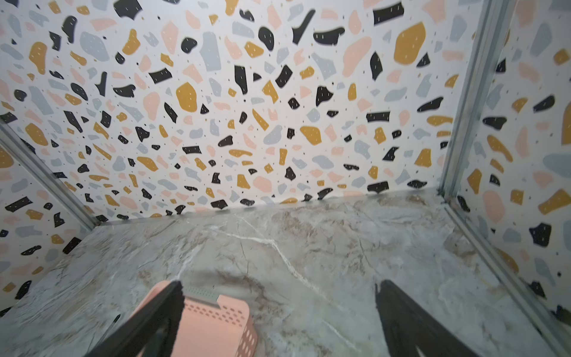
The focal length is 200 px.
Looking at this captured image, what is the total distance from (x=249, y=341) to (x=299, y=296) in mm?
114

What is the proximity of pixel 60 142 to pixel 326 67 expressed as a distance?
773mm

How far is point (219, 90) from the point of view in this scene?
0.47 m

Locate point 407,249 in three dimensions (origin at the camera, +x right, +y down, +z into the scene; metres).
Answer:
(0.256, 0.138, 0.406)

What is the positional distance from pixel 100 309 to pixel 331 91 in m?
0.70

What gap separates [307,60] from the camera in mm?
421

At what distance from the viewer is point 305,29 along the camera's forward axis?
39.3 centimetres

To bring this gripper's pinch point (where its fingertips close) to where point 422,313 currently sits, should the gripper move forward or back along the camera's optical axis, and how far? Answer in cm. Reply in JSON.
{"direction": "back", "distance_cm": 2.4}

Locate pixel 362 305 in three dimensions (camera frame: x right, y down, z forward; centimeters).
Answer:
(14.0, 20.9, 34.7)

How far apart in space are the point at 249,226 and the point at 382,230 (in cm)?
33.5

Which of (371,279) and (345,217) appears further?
(345,217)

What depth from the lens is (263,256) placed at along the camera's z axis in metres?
0.47

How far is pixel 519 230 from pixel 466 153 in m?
0.17

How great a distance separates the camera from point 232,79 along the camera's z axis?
0.46 m

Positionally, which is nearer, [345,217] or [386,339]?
[386,339]

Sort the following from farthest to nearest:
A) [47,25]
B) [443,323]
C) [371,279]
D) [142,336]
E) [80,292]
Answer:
1. [80,292]
2. [47,25]
3. [371,279]
4. [443,323]
5. [142,336]

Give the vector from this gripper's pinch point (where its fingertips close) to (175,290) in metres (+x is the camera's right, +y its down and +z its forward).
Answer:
(-0.045, -0.004, -0.007)

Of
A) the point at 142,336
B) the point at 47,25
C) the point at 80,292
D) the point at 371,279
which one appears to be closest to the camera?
the point at 142,336

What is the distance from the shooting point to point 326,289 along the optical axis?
38.2 centimetres

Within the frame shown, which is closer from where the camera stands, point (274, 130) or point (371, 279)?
point (371, 279)

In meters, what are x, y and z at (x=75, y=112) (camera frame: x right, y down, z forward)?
(-0.552, -0.160, 0.536)

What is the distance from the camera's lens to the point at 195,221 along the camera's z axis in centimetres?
62.7

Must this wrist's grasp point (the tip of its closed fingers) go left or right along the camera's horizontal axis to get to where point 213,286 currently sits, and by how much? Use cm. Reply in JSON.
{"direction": "left", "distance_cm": 14.7}

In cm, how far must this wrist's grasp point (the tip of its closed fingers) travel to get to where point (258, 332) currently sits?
32.9

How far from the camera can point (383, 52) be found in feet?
1.31

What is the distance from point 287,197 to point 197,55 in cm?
41.0

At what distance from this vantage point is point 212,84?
0.47 m
